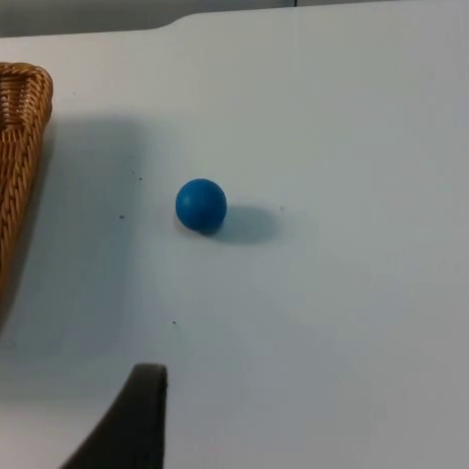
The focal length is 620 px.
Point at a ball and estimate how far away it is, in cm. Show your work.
Pixel: (201, 206)
Opposite edges: (201, 179), (201, 233)
Span in pixels = 233 - 179 = 54 px
True span ≈ 4.2 cm
Depth = focal length · true span / span in pixels = 620 · 4.2 / 54 = 48.2 cm
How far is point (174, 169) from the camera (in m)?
0.54
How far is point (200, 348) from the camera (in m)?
0.42
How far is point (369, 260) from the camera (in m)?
0.46
